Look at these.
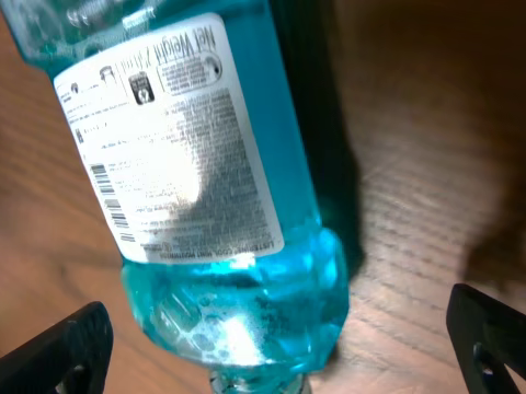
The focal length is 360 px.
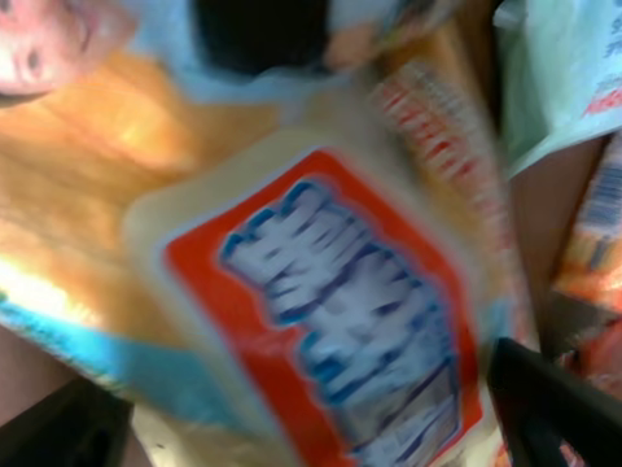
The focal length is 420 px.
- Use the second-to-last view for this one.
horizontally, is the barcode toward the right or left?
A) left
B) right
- A) left
